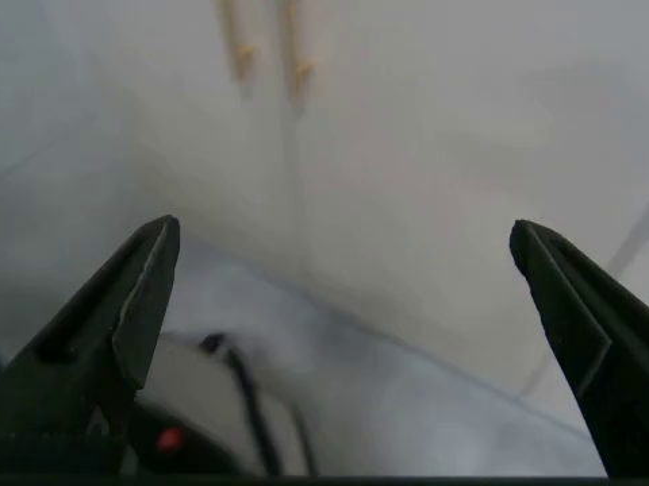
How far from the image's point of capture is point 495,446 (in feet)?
2.451

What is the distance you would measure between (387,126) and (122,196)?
0.650 meters

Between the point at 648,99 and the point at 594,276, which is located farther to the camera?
the point at 648,99

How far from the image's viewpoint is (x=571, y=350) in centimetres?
10.1

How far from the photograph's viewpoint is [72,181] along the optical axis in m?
0.816

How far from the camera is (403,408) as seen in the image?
2.616ft

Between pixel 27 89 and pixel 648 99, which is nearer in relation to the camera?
pixel 648 99

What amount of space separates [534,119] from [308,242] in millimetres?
463

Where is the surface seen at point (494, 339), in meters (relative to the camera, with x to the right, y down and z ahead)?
(0.278, 0.159, 0.728)

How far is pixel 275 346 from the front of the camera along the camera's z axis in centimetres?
89.0

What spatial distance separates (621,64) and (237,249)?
2.607 ft

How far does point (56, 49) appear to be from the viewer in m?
0.698

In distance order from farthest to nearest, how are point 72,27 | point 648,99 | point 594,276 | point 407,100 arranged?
point 72,27
point 407,100
point 648,99
point 594,276

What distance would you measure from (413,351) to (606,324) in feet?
2.640

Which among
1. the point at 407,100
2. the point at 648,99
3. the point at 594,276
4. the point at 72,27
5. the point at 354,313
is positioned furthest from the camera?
the point at 354,313

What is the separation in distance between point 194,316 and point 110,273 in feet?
2.923

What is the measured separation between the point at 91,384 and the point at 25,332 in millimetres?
965

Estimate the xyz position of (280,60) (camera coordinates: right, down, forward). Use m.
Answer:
(-0.052, -0.215, 0.514)

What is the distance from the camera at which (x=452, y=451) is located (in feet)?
2.449

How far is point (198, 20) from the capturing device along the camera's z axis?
20.93 inches

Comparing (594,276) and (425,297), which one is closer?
(594,276)

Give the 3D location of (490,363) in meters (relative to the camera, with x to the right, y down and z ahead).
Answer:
(0.297, 0.217, 0.795)

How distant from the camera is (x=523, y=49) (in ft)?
1.210
